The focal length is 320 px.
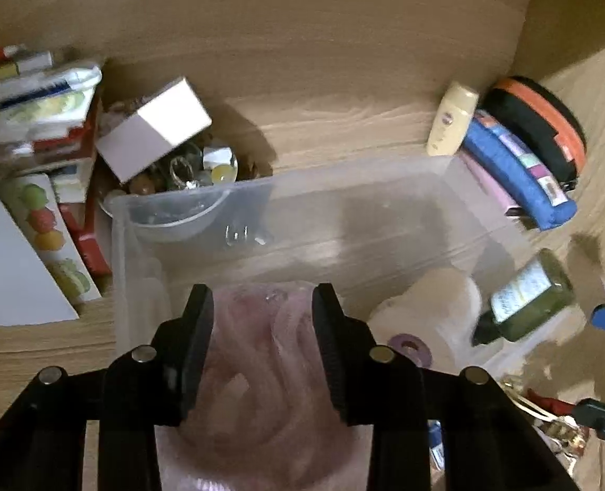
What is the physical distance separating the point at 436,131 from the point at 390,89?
84 millimetres

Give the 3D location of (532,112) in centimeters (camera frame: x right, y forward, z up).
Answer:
(28.2, 29.0, 14.5)

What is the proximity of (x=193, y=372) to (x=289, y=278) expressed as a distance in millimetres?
162

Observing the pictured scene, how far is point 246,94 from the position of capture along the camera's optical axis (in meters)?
0.255

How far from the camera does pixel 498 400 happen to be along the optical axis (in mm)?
62

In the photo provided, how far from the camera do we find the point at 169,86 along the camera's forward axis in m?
0.168

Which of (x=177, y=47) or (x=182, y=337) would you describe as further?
(x=177, y=47)

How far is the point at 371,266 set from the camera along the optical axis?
0.260m

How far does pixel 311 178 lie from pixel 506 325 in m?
0.161

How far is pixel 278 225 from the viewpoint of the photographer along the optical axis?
23.4 centimetres

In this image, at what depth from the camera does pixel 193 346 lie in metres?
0.085

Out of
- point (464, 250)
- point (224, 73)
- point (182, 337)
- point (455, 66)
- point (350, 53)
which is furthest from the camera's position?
point (455, 66)

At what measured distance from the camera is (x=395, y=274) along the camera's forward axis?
259 millimetres

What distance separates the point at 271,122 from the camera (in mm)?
288

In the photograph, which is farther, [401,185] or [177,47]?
[401,185]

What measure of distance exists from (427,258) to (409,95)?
7.45 inches

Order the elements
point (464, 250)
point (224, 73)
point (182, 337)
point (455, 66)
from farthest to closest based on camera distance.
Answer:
point (455, 66) → point (464, 250) → point (224, 73) → point (182, 337)

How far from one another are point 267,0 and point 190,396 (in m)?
0.259

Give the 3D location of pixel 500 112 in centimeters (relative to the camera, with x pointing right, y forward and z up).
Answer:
(26.0, 33.2, 15.9)

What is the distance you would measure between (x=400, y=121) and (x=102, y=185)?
12.74 inches

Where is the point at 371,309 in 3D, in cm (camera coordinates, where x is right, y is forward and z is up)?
(5.2, 23.6, -4.8)

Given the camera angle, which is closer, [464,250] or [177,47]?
[177,47]

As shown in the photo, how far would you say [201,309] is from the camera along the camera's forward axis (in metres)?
0.102
